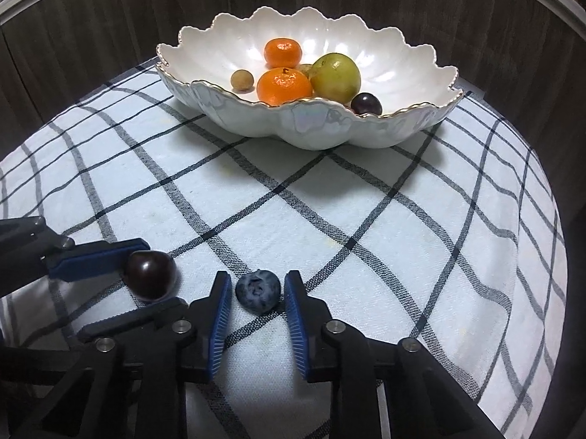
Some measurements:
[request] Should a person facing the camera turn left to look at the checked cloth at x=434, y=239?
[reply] yes
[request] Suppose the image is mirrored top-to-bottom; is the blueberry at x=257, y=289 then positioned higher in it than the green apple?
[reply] yes
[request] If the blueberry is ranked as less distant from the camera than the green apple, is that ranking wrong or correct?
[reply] correct
